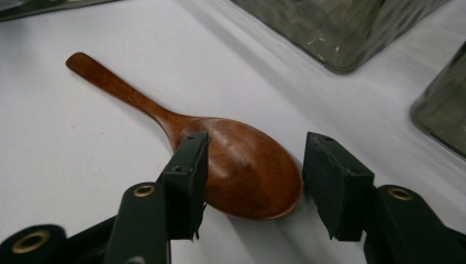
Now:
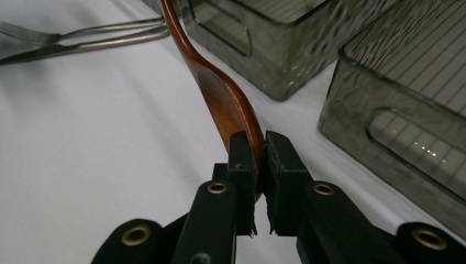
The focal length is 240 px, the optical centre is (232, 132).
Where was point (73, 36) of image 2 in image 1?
out of view
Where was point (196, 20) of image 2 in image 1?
out of view
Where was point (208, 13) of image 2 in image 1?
out of view
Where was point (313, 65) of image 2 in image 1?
[404, 15]
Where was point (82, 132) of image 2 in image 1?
[59, 112]
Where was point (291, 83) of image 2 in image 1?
[368, 42]
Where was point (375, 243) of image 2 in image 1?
on the gripper
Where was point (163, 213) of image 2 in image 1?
hidden
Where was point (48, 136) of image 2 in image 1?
[17, 116]
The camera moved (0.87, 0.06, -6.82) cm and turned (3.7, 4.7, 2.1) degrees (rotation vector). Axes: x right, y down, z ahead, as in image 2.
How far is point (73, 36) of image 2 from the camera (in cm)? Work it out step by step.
Match in image 1: out of view, so can't triangulate
Estimated depth ≈ 29.8 cm
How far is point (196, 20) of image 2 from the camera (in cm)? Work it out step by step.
Match in image 1: out of view, so can't triangulate
Estimated depth ≈ 23.1 cm
